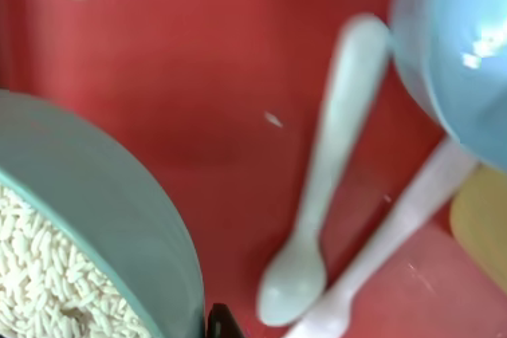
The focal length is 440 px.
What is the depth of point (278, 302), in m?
0.22
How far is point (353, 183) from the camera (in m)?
0.21
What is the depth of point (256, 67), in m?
0.19
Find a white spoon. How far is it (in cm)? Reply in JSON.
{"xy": [293, 278], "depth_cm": 21.9}
